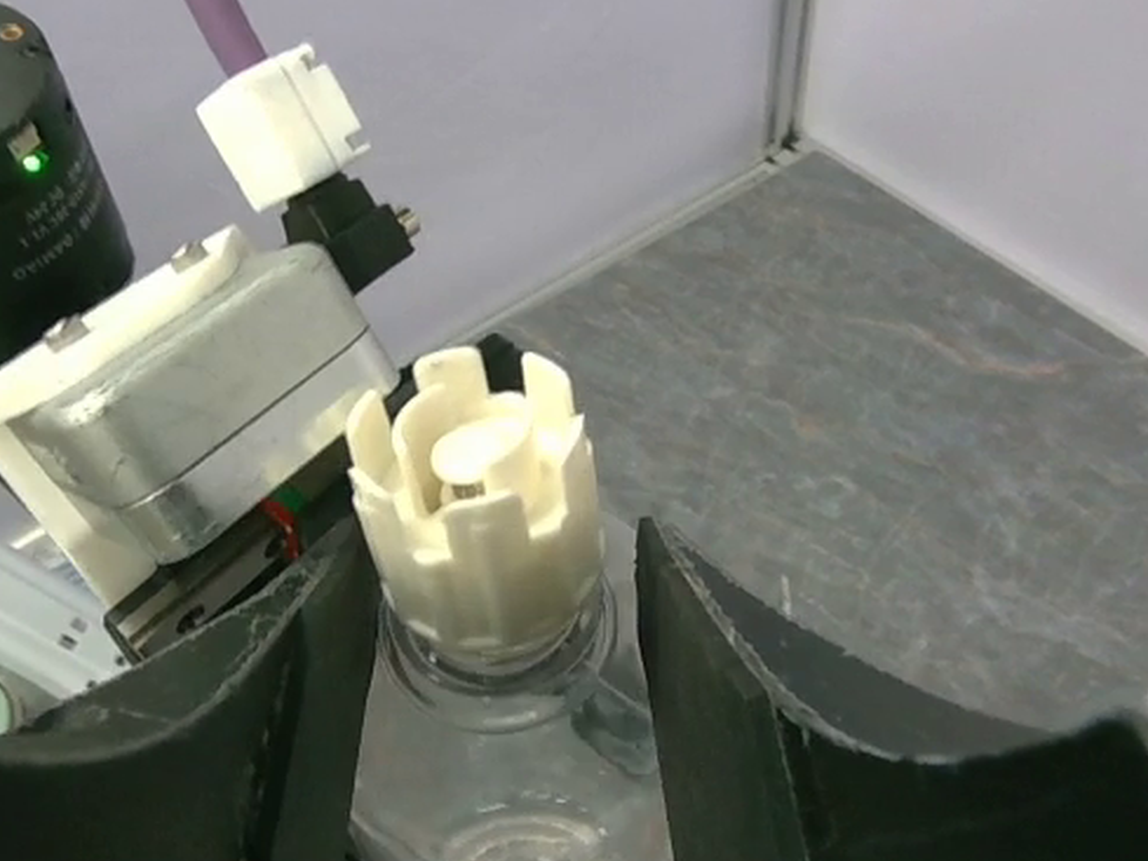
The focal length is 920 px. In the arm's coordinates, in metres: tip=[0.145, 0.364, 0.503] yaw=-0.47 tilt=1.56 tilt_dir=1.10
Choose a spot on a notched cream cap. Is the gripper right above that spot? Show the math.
Notched cream cap: pixel (473, 489)
Going straight down, the gripper lands at: (507, 538)
Error right in the picture: about 0.001 m
Error up in the picture: about -0.016 m (measured parallel to the ground, though from here the point appears above the landing spot)
Picture right, in the arm's axes = (cos(yaw), sin(yaw)) = (cos(-0.47), sin(-0.47)) = (0.892, -0.453)
Picture up, in the arm's axes = (-sin(yaw), cos(yaw)) = (0.453, 0.892)
Move = error right * picture right + error up * picture up = 0.001 * (0.892, -0.453) + (-0.016) * (0.453, 0.892) = (-0.006, -0.015) m
Goal = tip + move = (0.145, 0.364) + (-0.006, -0.015) = (0.139, 0.349) m
Length of the move = sqrt((-0.006)^2 + (-0.015)^2) = 0.016 m
Lined up (within 0.02 m)? 0.016 < 0.02, so yes
